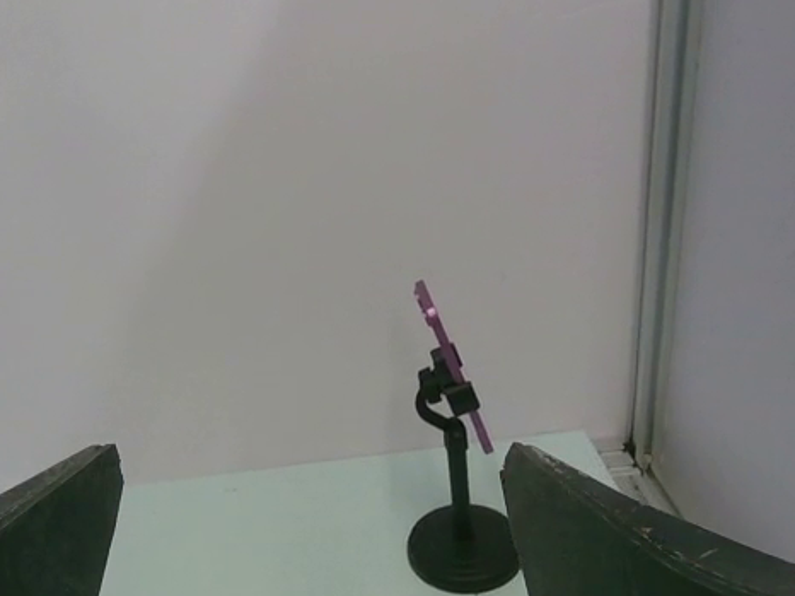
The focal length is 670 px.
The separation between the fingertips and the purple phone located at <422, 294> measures 39.3 centimeters.
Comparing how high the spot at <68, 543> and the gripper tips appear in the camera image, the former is lower.
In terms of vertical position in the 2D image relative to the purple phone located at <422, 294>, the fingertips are further down.
